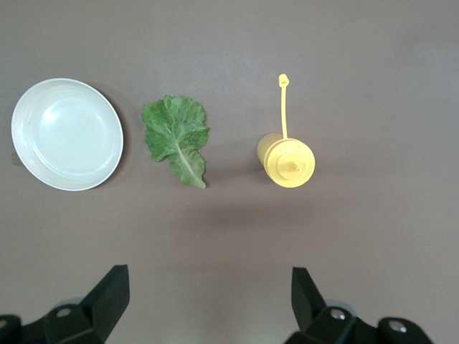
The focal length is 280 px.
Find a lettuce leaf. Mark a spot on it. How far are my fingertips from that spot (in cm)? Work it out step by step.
Where the fingertips would meet: pixel (212, 274), depth ~ 16.4 cm
Lettuce leaf: pixel (177, 138), depth ~ 49.6 cm
Forward = object depth - fingertip depth = 49.6 - 16.4 = 33.2 cm
Right of the fingertips ~ -8.5 cm
Down from the fingertips ~ -12.1 cm
Straight-line distance = sqrt(forward**2 + right**2 + down**2) = sqrt(33.2**2 + (-8.5)**2 + (-12.1)**2) = 36.3 cm
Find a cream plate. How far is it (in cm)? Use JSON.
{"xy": [67, 133], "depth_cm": 50.9}
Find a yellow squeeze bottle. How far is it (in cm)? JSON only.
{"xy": [287, 161], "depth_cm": 34.4}
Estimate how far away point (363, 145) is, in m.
0.512
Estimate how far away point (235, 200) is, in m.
0.536
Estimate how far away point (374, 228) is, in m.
0.544
